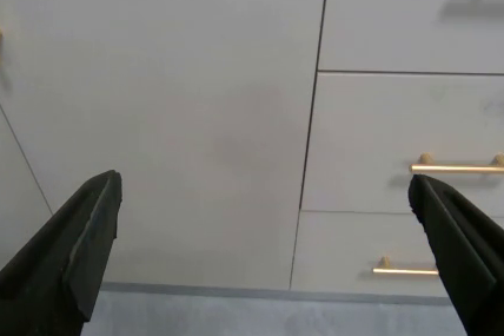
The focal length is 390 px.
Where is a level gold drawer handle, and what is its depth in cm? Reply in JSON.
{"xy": [471, 165], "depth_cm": 46.9}
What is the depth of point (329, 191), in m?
0.52
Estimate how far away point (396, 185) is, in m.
0.51
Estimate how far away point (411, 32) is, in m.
0.38
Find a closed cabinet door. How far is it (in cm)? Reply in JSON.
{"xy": [159, 123], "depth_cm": 46.1}
